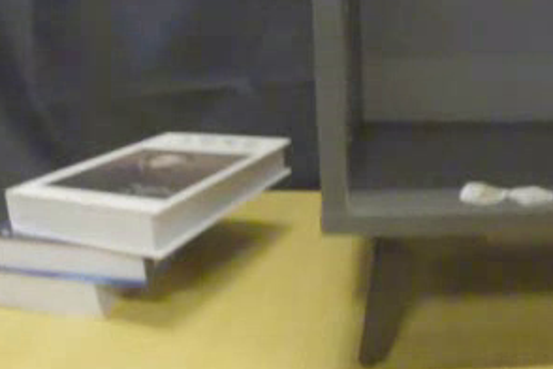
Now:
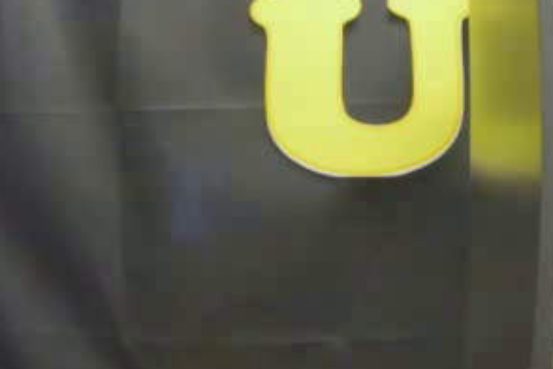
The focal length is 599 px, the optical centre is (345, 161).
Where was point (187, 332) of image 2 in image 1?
[94, 95]
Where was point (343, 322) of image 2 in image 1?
[244, 72]
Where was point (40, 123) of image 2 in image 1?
out of view
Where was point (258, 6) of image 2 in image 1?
out of view
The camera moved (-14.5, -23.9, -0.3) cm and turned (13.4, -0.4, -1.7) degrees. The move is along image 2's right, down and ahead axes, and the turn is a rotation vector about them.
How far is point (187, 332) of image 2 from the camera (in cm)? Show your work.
Same point in image 1: (94, 95)
Lens distortion: too large to triangulate
Depth by eye ~ 93.8 cm
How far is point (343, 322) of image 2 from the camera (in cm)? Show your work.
Same point in image 1: (244, 72)
Lens distortion: too large to triangulate
Depth by eye ~ 92.7 cm
